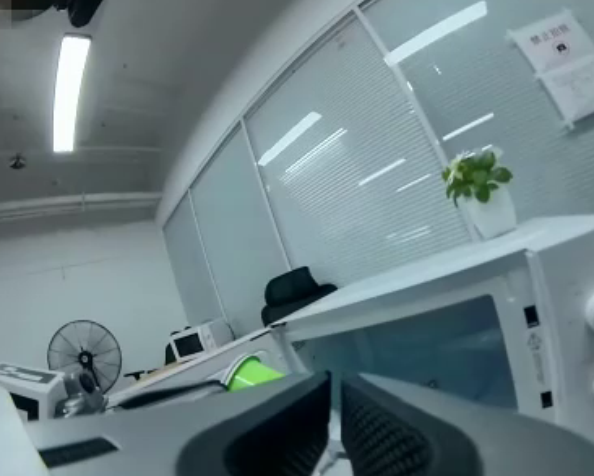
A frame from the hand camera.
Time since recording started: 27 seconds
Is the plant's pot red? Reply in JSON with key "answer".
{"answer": "no"}
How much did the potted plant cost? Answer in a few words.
Can't tell from the photo.
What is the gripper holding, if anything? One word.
Nothing
Give the depth of the surface at <539, 64> relative to the camera.
Around 1.9 feet
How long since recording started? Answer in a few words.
27 seconds
